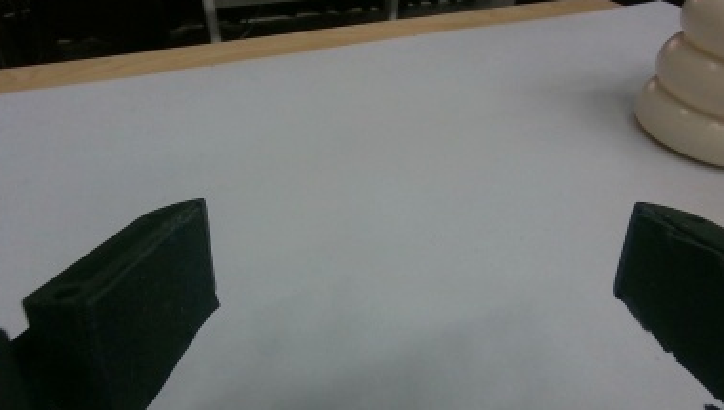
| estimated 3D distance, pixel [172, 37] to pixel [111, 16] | 222 mm |
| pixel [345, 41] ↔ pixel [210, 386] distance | 386 mm |
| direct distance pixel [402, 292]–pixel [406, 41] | 301 mm |
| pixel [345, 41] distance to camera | 451 mm |
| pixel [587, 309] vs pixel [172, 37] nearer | pixel [587, 309] |
